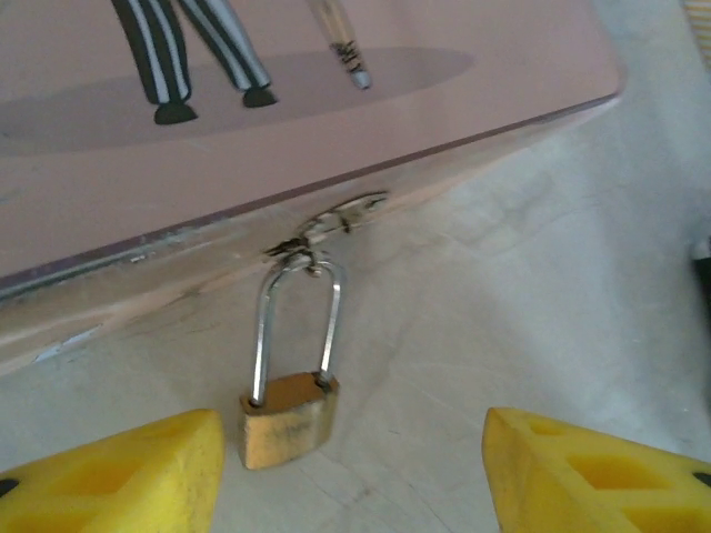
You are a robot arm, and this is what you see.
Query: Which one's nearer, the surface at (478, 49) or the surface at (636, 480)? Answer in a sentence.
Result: The surface at (636, 480) is nearer the lens.
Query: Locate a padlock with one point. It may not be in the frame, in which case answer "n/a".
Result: (290, 416)
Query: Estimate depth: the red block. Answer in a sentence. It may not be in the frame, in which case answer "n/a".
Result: n/a
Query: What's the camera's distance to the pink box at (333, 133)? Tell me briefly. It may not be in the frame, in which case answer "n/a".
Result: Somewhere near 3.2 inches.
